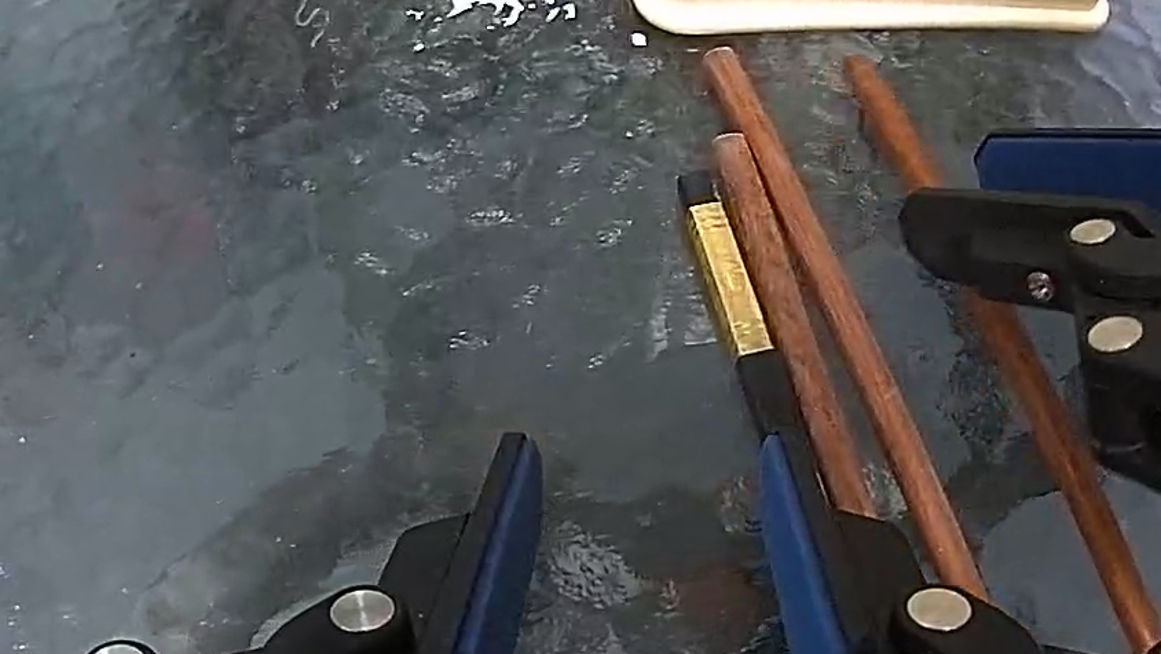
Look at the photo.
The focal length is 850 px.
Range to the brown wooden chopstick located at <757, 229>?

15.9 centimetres.

